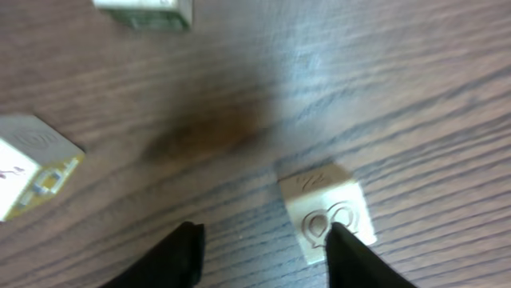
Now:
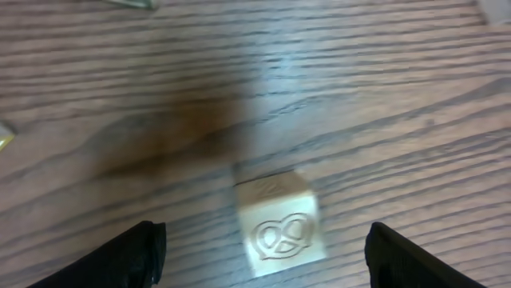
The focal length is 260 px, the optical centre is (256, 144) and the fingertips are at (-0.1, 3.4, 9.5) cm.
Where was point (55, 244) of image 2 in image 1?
[126, 245]
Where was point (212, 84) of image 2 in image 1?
[247, 89]
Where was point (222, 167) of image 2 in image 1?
[264, 165]
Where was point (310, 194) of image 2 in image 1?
[353, 183]
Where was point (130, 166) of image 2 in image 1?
[181, 172]
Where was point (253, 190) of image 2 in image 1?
[296, 184]
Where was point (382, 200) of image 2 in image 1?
[428, 183]
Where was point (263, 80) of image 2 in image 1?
[294, 79]
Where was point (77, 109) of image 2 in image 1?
[132, 125]
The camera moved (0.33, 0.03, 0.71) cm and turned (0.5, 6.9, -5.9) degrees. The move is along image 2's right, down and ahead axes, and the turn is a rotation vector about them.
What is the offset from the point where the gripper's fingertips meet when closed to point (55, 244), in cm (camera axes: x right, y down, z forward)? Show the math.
In image 1: (126, 245)
Lens distortion: small, but the shift is too small to rely on once the turn is undone
Estimated depth ≈ 12.2 cm
Right of the camera ≈ -9.6 cm
Down from the camera ≈ 4.7 cm
Offset = (right, down, depth) - fingertips = (-9.6, 4.7, 12.2) - (-0.1, 3.4, 9.5) = (-9.5, 1.3, 2.7) cm
Between the fingers? no
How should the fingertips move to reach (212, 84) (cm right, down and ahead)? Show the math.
In image 1: (247, 89)
Lens distortion: small
Without the rotation = (247, 89) rotated by (-0.5, -6.9, 5.9) degrees = (221, 89)
Parallax in x = 221 - 212 = 9 px, too small to triangulate
Estimated depth ≈ 11.7 cm
Right of the camera = (x - centre x) * depth / focal length = (212 - 256) * 11.7 / 260 = -2.0 cm
Down from the camera = (y - centre y) * depth / focal length = (84 - 144) * 11.7 / 260 = -2.7 cm
Offset = (right, down, depth) - fingertips = (-2.0, -2.7, 11.7) - (-0.1, 3.4, 9.5) = (-1.9, -6.1, 2.2) cm
Between the fingers? no
